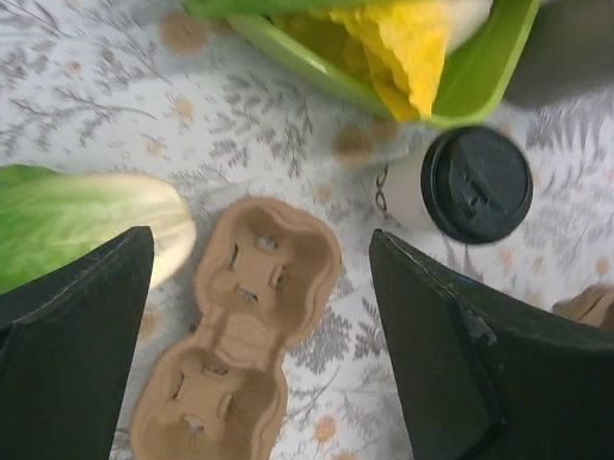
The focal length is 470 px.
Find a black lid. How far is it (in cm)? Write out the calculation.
Position in the image: (474, 173)
Endpoints: (477, 126), (477, 244)
Size in pixels = 244 - 126 = 118 px
True size ≈ 8.4 cm
Distance from the camera = focal length · true size / size in pixels = 470 · 8.4 / 118 = 33.5 cm
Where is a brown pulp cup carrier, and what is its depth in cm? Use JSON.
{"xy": [209, 409], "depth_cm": 37.0}
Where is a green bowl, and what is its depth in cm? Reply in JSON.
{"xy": [478, 72], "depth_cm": 42.2}
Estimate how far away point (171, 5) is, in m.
0.40
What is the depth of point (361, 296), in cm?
42.3
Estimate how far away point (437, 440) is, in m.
0.09
